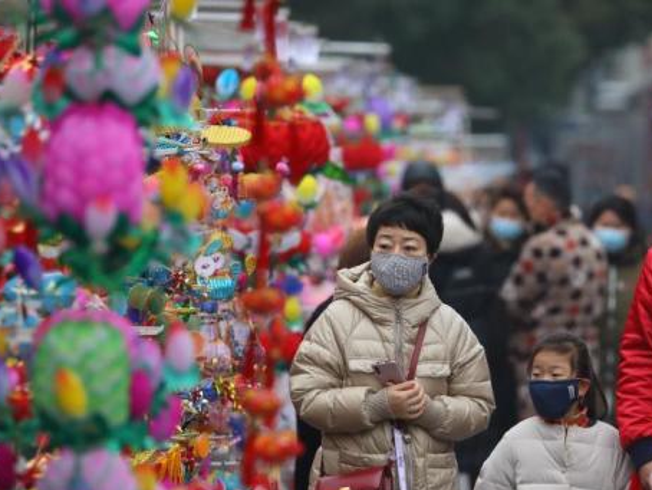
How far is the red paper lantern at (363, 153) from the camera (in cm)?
2979.7
